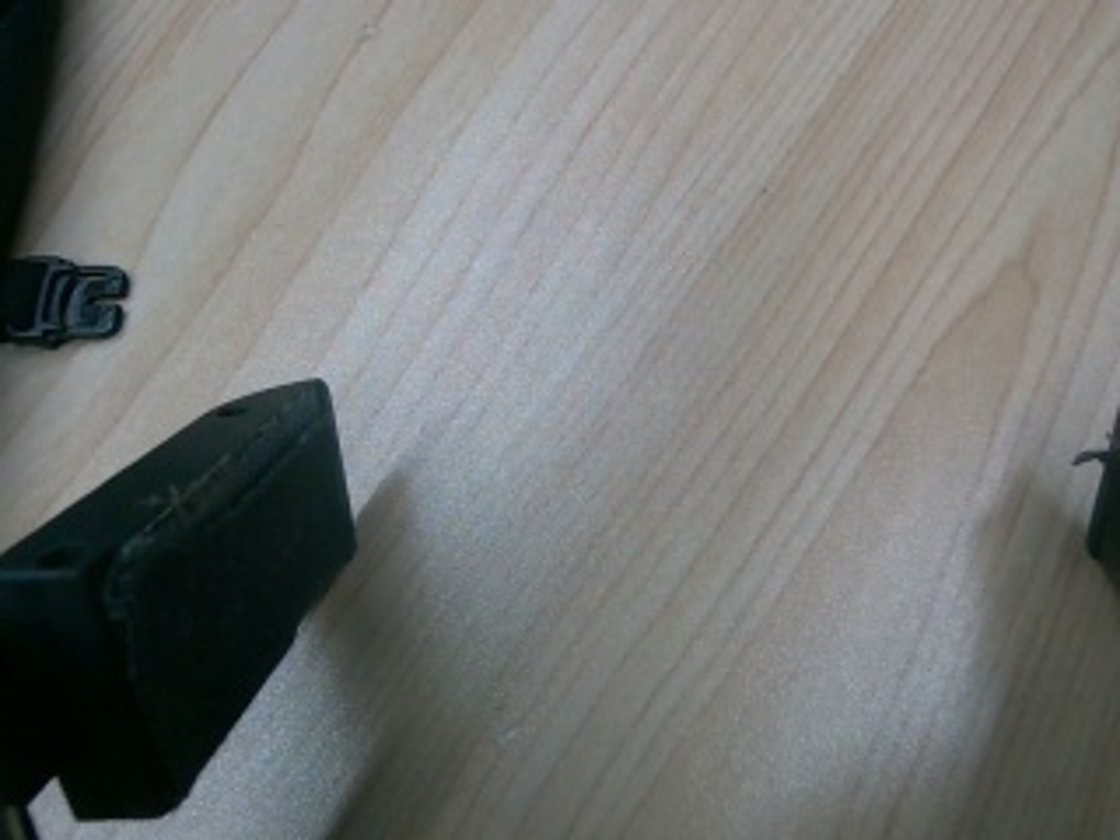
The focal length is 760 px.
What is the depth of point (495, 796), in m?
0.084
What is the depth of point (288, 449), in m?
0.072
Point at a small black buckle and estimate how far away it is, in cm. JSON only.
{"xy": [64, 295], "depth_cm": 10.7}
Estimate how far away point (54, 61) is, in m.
0.126
